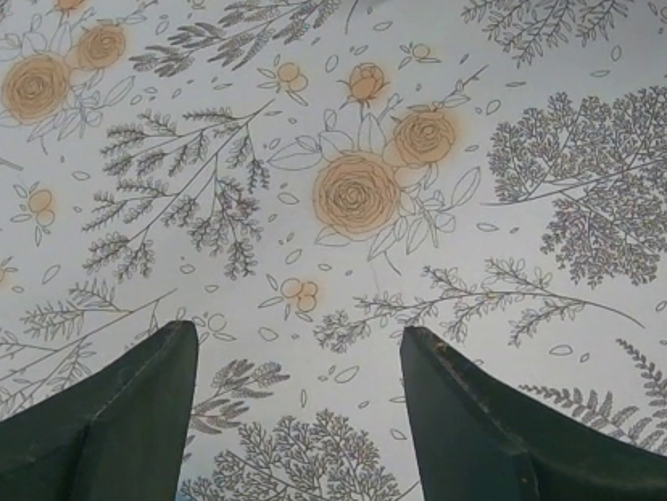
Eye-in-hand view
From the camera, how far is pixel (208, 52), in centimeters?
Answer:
31.8 centimeters
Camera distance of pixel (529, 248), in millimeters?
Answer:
272 millimeters
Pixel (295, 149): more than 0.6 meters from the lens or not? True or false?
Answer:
False
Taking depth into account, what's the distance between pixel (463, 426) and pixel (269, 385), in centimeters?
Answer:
18.5 centimeters
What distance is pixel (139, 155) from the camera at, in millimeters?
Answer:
308 millimeters
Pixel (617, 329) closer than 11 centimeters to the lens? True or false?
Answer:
False
